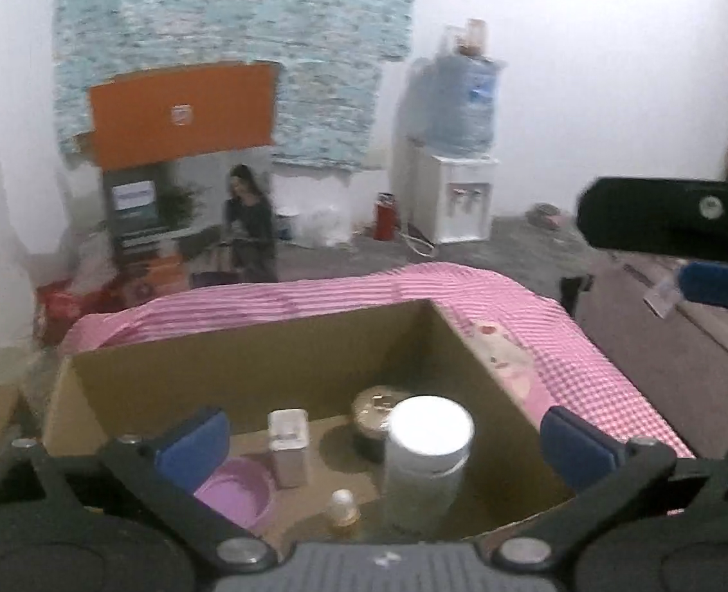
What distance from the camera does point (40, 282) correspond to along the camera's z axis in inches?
49.58

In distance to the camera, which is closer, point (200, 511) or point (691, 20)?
point (200, 511)

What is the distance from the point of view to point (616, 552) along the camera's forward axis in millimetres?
54

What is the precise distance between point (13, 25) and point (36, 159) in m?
0.453

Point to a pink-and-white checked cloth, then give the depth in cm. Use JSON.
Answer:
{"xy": [516, 298], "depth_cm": 61.1}

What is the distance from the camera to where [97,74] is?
1379mm

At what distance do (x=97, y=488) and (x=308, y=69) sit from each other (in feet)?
5.671

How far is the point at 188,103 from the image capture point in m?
1.000

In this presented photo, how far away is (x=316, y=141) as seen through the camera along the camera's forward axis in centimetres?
172.8

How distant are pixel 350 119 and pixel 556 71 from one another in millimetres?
904

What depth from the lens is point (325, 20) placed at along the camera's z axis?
1.508 m

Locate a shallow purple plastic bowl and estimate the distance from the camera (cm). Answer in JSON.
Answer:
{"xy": [239, 493], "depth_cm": 34.1}

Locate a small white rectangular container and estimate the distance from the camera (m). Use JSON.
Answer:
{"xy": [288, 442], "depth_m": 0.335}

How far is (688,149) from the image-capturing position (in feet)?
6.990

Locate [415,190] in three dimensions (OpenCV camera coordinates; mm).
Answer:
(200, -413, 1859)

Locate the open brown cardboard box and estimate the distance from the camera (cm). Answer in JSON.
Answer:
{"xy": [278, 355], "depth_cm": 37.7}

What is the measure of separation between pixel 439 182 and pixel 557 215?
2.240ft

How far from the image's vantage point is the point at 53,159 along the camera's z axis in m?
1.377

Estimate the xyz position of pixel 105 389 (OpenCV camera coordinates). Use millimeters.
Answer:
(-206, 73, 342)

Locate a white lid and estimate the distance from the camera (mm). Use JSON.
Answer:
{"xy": [429, 454], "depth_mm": 263}

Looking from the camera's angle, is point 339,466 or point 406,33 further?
point 406,33

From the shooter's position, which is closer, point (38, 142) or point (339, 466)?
point (339, 466)

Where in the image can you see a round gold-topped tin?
(377, 407)
